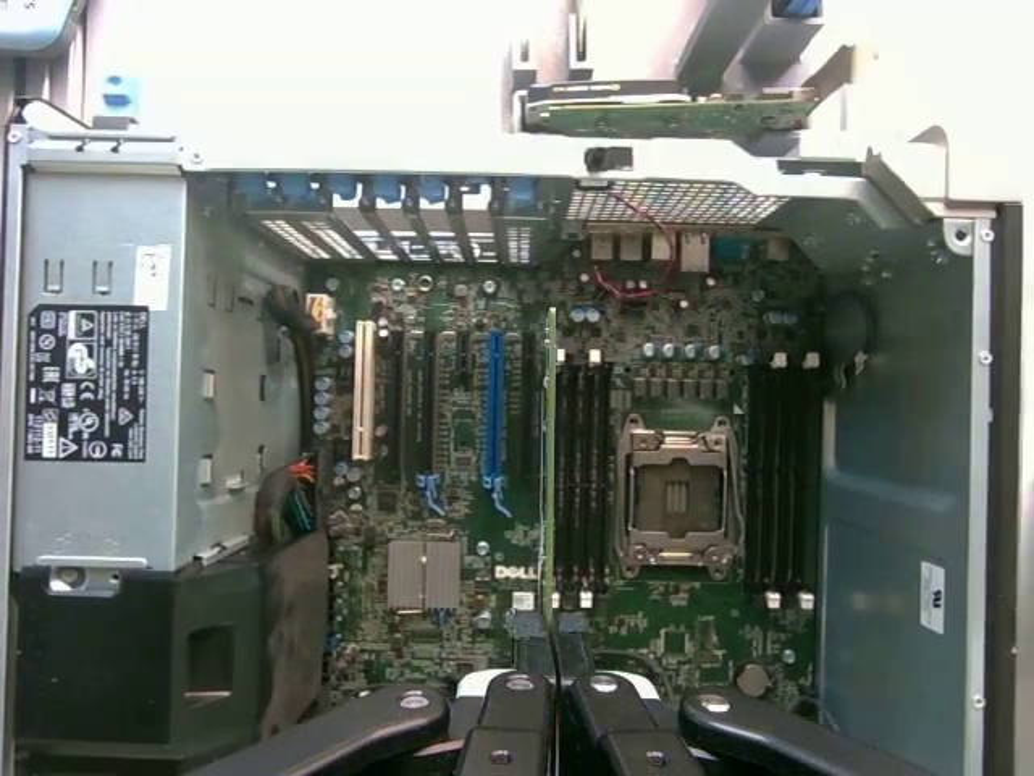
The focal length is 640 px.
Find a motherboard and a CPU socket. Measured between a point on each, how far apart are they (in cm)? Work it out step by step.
Motherboard: at (522, 445), depth ≈ 39.9 cm
CPU socket: at (680, 518), depth ≈ 40.0 cm
Gap across the image ≈ 11.0 cm
Depth gap = 40.0 - 39.9 = 0.1 cm
Straight-line distance = √(gap across the image² + depth gap²) = √(11.0² + 0.1²) = 11.0 cm
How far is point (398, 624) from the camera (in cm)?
40.2
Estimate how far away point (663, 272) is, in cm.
40.2
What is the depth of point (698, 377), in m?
0.403
